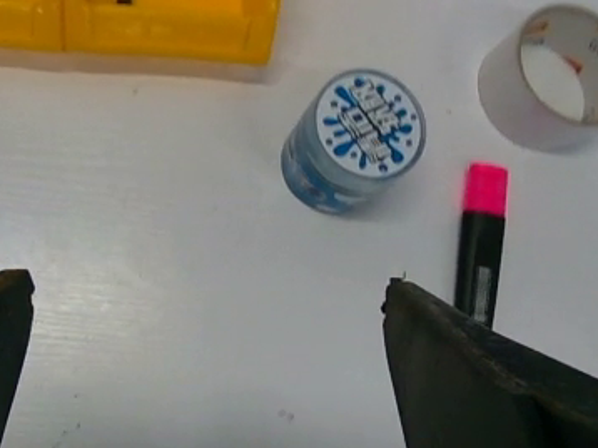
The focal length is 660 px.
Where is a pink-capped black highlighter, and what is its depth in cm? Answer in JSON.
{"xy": [488, 181], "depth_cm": 41.1}
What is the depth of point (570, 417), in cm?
7.0
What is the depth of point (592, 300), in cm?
42.0
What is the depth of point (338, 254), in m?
0.40
